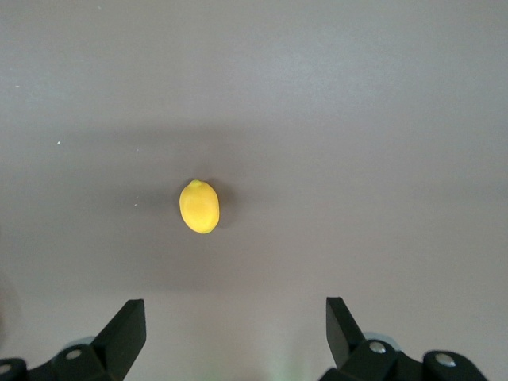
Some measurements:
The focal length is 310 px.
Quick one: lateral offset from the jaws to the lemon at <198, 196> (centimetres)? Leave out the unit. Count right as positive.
-7.6
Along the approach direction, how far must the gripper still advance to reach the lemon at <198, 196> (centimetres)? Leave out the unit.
32.2
